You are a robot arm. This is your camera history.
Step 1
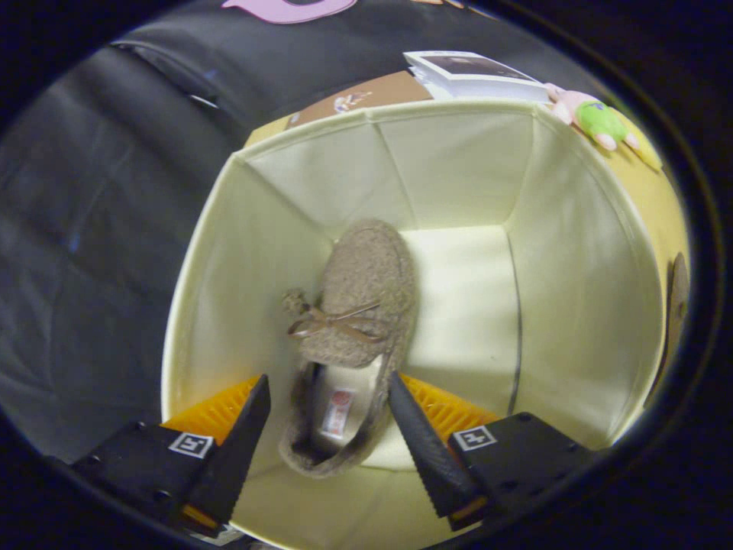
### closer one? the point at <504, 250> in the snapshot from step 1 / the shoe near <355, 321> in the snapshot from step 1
The shoe near <355, 321> in the snapshot from step 1

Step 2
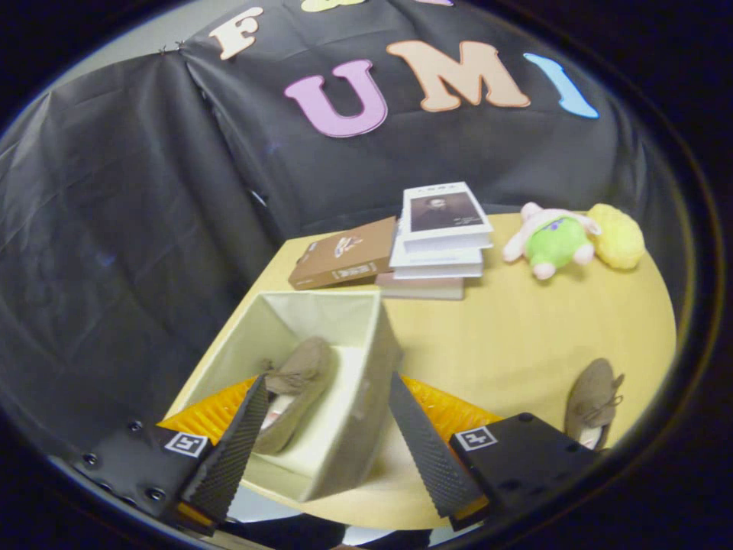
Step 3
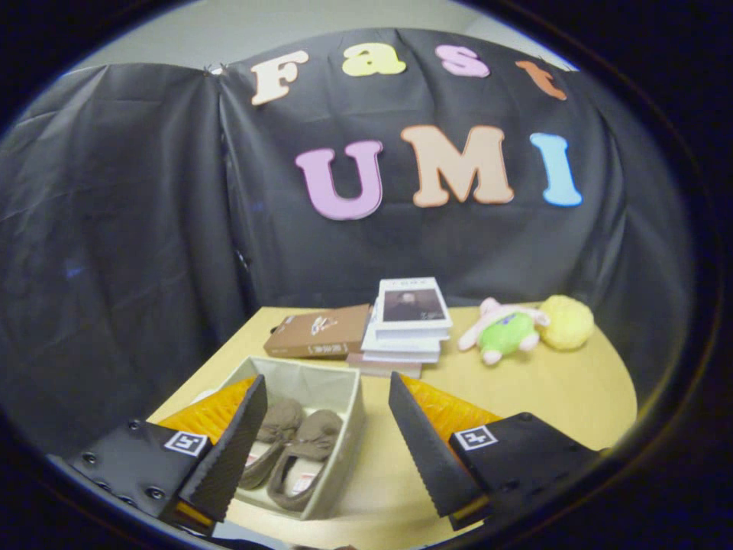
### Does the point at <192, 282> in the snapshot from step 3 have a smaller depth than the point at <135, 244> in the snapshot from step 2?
Nope

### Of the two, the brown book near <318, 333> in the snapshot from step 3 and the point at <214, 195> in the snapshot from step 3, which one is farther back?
The point at <214, 195> in the snapshot from step 3

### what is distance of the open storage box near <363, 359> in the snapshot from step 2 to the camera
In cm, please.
22.0 centimeters

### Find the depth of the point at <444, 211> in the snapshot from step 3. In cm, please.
84.6 centimeters

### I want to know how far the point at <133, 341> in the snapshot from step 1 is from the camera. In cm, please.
36.8 centimeters

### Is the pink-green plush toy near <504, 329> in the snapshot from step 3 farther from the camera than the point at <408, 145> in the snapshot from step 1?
Yep

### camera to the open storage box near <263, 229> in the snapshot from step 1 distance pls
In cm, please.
16.6 centimeters

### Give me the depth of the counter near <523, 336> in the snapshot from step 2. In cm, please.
34.9 centimeters

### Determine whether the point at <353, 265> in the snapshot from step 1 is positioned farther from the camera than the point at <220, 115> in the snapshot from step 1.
Nope

